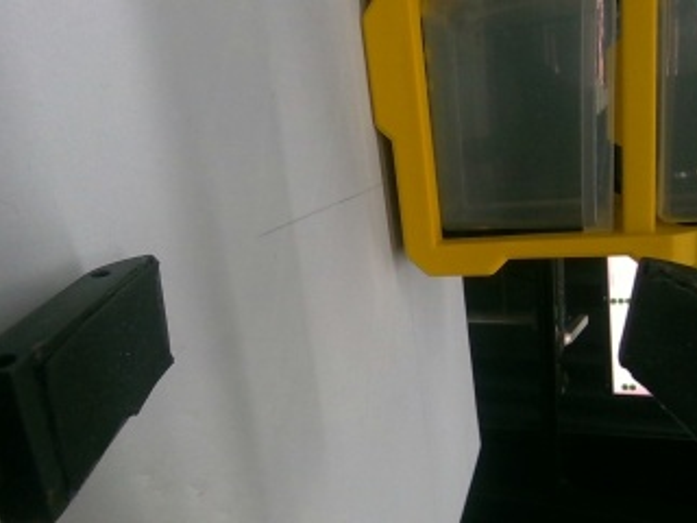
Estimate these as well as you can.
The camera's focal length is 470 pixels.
### The surface at 510,467 from the surface at 423,469, distance? [metres]
1.037 meters

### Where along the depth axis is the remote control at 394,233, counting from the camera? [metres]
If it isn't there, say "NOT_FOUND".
NOT_FOUND

### I'm wondering how far the surface at 410,164 is from the surface at 297,330. [metres]
0.108 meters

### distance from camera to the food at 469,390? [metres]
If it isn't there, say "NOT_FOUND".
NOT_FOUND

### Locate a yellow organizer with one point. If it isn't there, say "NOT_FOUND".
515,249

